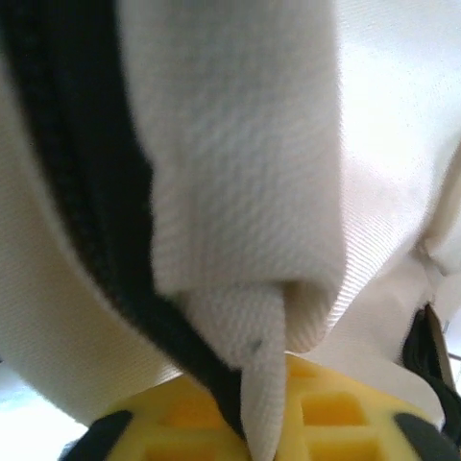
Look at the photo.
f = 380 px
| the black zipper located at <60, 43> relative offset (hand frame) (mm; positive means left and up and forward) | (+26, +73, -17) |
